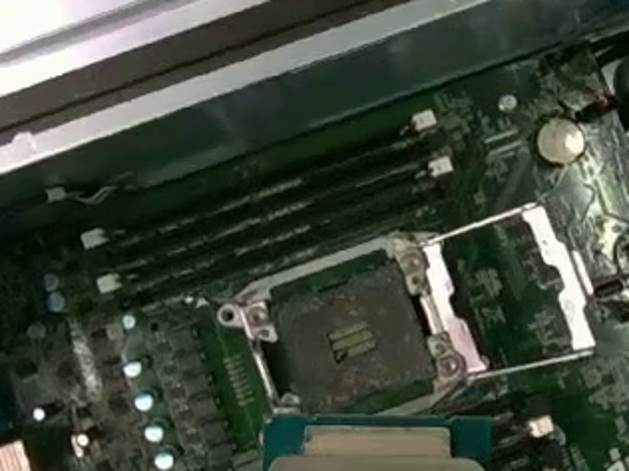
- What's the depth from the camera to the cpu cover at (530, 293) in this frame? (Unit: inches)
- Approx. 13.4 inches
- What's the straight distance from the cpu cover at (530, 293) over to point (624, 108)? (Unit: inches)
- Approx. 3.7 inches
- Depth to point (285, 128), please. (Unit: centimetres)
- Approx. 30.9 centimetres
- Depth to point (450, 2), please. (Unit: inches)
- Approx. 7.7 inches
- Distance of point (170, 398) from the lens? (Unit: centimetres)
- Approx. 34.2 centimetres
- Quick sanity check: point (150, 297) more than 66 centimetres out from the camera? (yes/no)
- No
